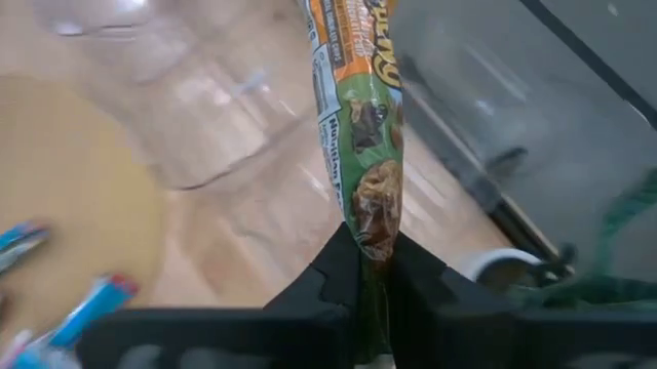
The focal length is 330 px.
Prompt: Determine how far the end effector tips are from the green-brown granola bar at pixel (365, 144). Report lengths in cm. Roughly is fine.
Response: It measures 4 cm.

